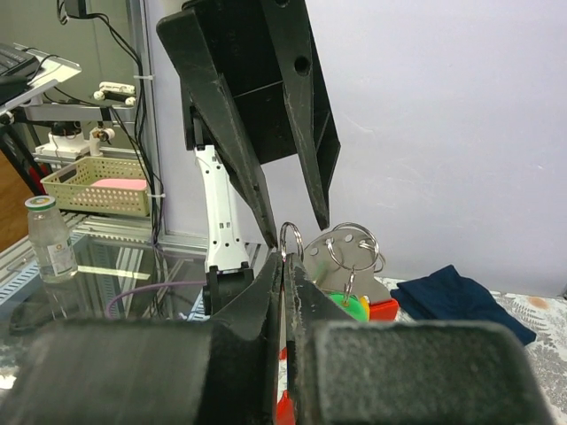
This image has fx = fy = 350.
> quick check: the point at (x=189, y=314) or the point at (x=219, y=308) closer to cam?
The point at (x=219, y=308)
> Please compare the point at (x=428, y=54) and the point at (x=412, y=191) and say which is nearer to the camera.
The point at (x=428, y=54)
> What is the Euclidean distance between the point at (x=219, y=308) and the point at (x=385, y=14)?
58.1cm
